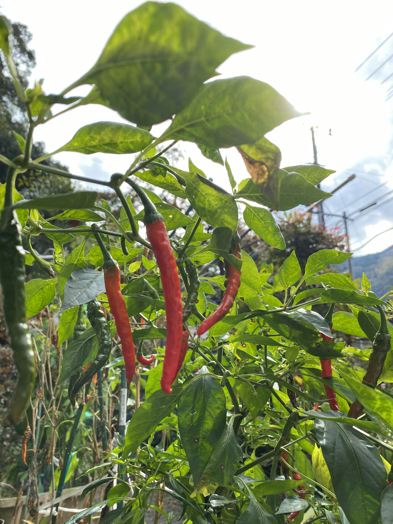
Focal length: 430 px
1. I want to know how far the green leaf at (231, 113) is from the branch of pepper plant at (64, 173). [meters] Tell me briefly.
Estimated: 0.096 m.
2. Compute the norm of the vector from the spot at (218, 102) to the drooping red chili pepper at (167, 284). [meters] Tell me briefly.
The distance is about 0.111 m.
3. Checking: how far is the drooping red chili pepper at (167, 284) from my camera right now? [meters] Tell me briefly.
Approximately 0.271 m.
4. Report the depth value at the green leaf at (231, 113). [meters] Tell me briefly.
The camera is 0.232 m from the green leaf at (231, 113).
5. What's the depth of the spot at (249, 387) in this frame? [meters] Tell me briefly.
Roughly 0.378 m from the viewpoint.
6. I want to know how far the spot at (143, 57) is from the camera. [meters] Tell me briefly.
The spot at (143, 57) sits about 0.200 m away.
